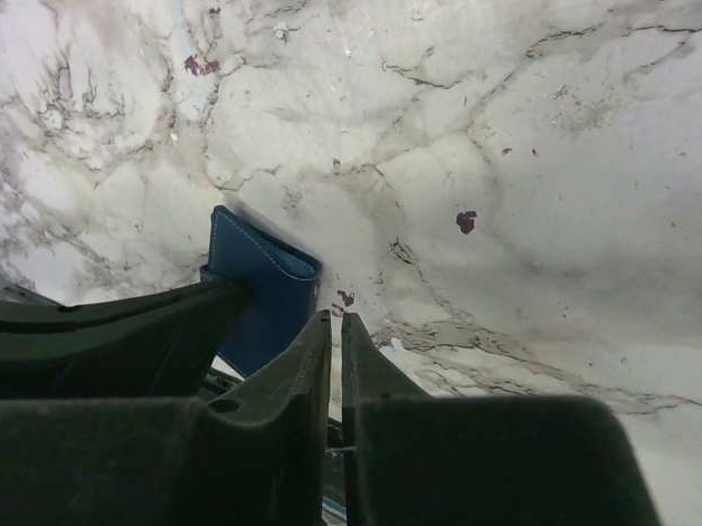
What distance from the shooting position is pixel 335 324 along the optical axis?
232 millimetres

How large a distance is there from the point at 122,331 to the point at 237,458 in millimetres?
170

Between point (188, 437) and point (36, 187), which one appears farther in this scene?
point (36, 187)

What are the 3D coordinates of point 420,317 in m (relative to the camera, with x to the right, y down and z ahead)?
(0.031, 0.025, 0.197)

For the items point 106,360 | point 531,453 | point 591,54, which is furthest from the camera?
point 106,360

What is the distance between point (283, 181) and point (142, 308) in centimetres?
9.1

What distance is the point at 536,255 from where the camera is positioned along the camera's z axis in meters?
0.15

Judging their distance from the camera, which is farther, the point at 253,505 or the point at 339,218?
the point at 339,218

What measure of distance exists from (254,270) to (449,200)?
4.59 inches

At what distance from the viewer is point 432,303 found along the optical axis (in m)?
0.19

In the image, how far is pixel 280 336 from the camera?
0.802 feet

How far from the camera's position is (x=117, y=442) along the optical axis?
1.25 inches

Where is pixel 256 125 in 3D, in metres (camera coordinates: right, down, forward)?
(-0.044, -0.064, 0.204)

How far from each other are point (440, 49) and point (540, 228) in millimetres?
68

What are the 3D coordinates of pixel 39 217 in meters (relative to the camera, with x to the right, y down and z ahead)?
(-0.297, -0.044, 0.415)

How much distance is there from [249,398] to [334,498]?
0.28 metres

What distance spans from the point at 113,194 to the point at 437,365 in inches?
10.06

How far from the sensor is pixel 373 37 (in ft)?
0.50

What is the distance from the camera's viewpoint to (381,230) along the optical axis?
18.9 centimetres

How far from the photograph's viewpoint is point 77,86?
0.28 metres

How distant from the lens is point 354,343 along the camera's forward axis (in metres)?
0.11

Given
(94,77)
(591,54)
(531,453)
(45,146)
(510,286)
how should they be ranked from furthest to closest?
(45,146)
(94,77)
(510,286)
(591,54)
(531,453)

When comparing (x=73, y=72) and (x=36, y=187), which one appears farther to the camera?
(x=36, y=187)
